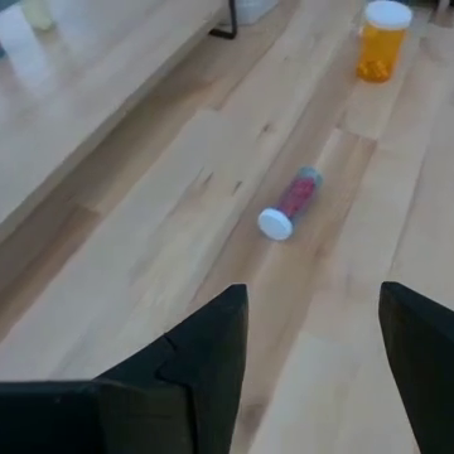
Query: How far off is the dark red bottle at pixel x=290, y=201 from whoever took this picture in mm?
Result: Approximately 316 mm.
Query: Estimate the sideways and vertical offset of the shelf board at pixel x=58, y=114 from the gripper's line of sight. [mm]
Result: 185 mm to the left, 33 mm up.
Query: depth of the shelf board at pixel x=58, y=114
[mm]
Result: Approximately 324 mm.
